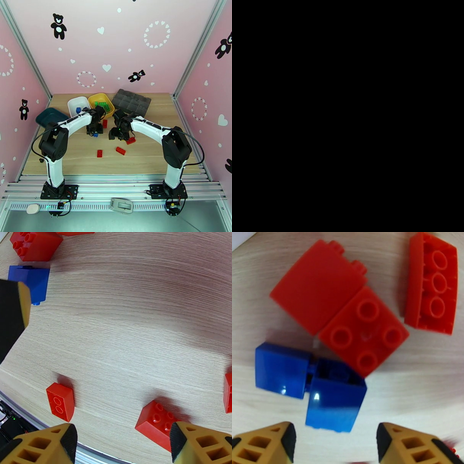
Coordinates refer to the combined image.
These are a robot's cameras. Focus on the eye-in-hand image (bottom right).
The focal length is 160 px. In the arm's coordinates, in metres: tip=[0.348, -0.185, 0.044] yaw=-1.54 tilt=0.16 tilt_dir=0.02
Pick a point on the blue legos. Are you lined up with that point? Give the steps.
Blue legos: pixel (334, 403)
Spot straight below the gripper: (338, 423)
Offset right in the picture ≈ -0.004 m
Offset up in the picture ≈ 0.016 m
Picture right, in the arm's axes = (cos(yaw), sin(yaw)) = (cos(-1.54), sin(-1.54)) = (0.031, -1.000)
Picture up, in the arm's axes = (-sin(yaw), cos(yaw)) = (1.000, 0.031)
Move = offset right · picture right + offset up · picture up = -0.004 · (0.031, -1.000) + 0.016 · (1.000, 0.031) = (0.016, 0.004) m
New position = tip + move = (0.348, -0.185) + (0.016, 0.004) = (0.364, -0.181) m
Distance to move = √(0.016² + 0.004²) = 0.016 m
Lined up (within 0.02 m)? 0.016 < 0.02, so yes
